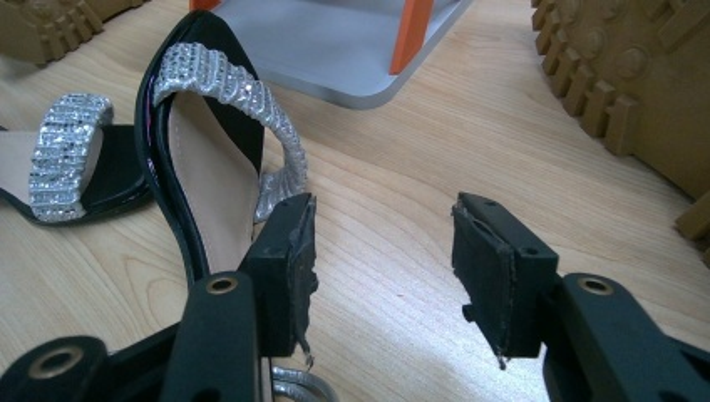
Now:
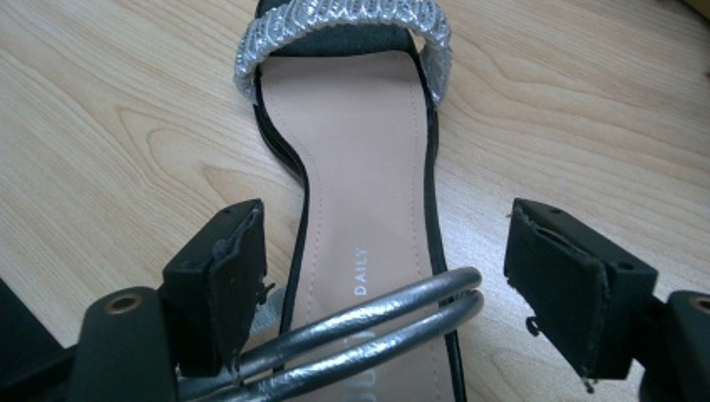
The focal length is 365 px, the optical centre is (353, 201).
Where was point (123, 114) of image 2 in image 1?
[128, 263]
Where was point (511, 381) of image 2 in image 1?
out of view
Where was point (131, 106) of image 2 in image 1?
[137, 255]
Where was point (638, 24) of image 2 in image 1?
[601, 179]
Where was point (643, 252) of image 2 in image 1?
out of view
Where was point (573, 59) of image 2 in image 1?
[545, 212]
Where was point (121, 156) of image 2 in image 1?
[120, 306]
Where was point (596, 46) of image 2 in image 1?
[565, 199]
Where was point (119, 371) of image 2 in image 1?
on the gripper
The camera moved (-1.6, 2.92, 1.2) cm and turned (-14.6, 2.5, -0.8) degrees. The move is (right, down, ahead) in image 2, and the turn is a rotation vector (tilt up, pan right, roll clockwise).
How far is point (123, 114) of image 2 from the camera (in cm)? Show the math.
Match in image 1: (128, 263)
Lens distortion: small
With the camera's turn undone = (128, 263) rotated by (14.6, -2.5, 0.8) degrees = (107, 166)
Parallax in y = 166 - 114 = 52 px
Pixels from centre = 166 - 201 = -35 px
Depth = (focal length * move down - pixels from centre * move ahead) / parallax = (365 * 2.92 - (-35) * 1.2) / 52 = (1065.8 - (-42)) / 52 = 1107.8 / 52 = 21.3 cm
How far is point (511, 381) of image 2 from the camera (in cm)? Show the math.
Match in image 1: out of view, so can't triangulate
Estimated depth: about 13.6 cm
